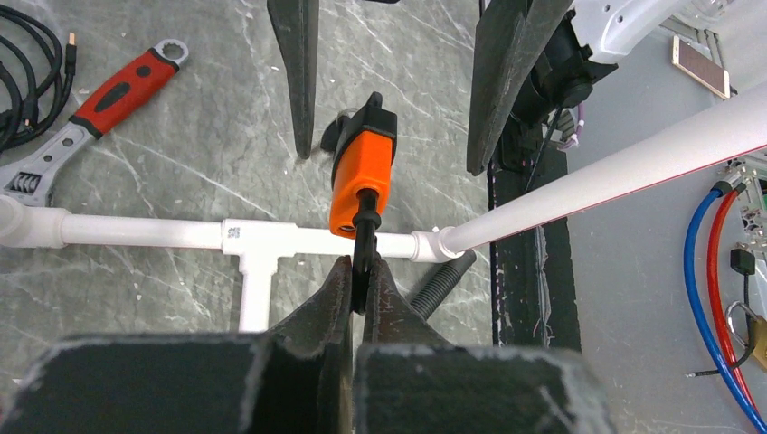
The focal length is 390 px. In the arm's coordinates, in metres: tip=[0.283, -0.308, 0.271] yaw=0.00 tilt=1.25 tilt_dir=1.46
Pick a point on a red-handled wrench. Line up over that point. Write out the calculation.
Red-handled wrench: pixel (27, 176)
Spot straight below the gripper: (297, 321)
Error right in the image: about -0.238 m
Error up in the image: about 0.108 m
Image right, in the arm's axes = (cos(yaw), sin(yaw)) = (cos(0.00), sin(0.00)) = (1.000, 0.000)
Image up, in the arm's axes = (-sin(yaw), cos(yaw)) = (0.000, 1.000)
Move = error right * image right + error up * image up = -0.238 * (1.000, 0.000) + 0.108 * (0.000, 1.000) = (-0.238, 0.108) m
Target = tip + move = (0.283, -0.308) + (-0.238, 0.108) = (0.045, -0.200) m
Distance to move = sqrt((-0.238)^2 + 0.108^2) = 0.261 m
Lined up before the move (within 0.02 m)? 0.261 >= 0.02, so no
